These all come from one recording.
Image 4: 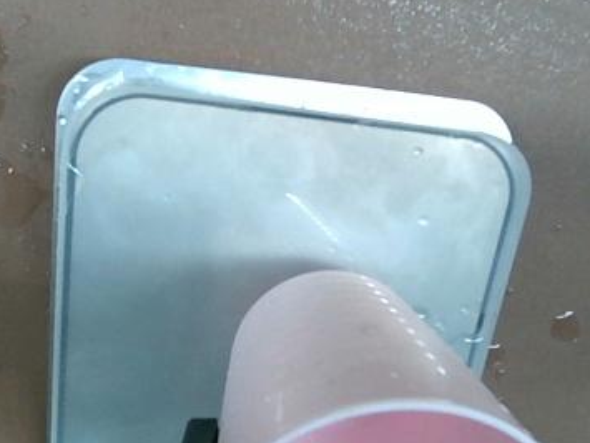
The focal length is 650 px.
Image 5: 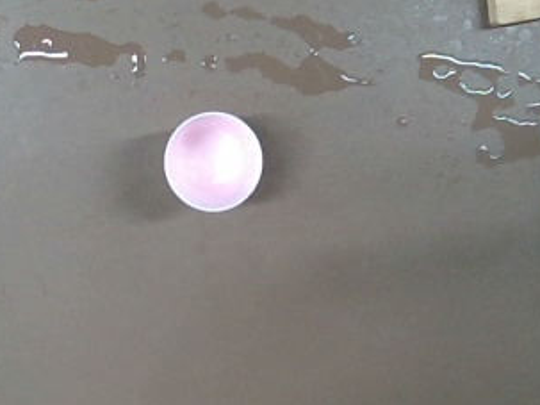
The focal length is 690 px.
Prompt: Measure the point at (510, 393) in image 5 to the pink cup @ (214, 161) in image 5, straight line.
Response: Roughly 0.370 m.

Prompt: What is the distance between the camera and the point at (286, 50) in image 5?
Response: Roughly 0.619 m.

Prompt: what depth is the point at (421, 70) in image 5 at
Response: Roughly 0.638 m.

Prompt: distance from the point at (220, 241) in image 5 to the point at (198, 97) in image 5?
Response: Roughly 0.131 m.

